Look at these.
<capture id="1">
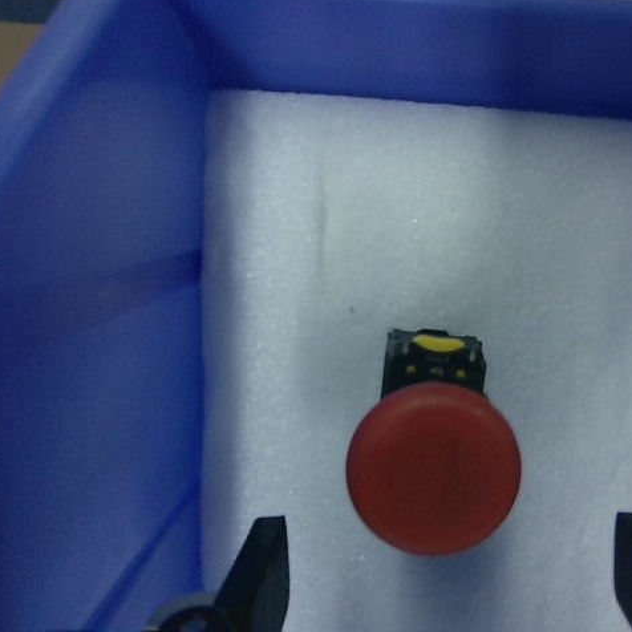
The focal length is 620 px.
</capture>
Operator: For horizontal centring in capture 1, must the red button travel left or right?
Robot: left
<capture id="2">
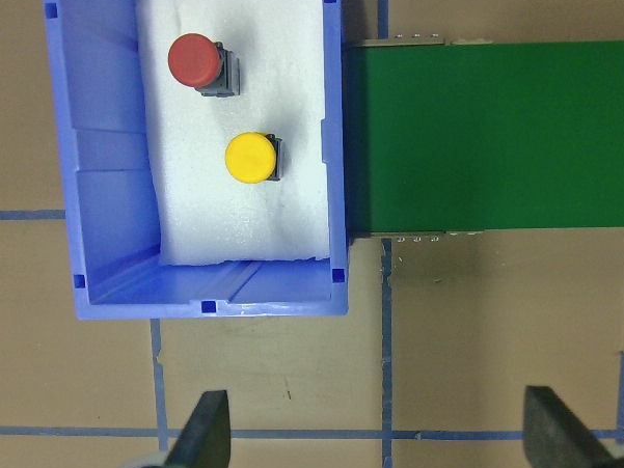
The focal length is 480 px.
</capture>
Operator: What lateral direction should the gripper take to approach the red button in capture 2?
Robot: left
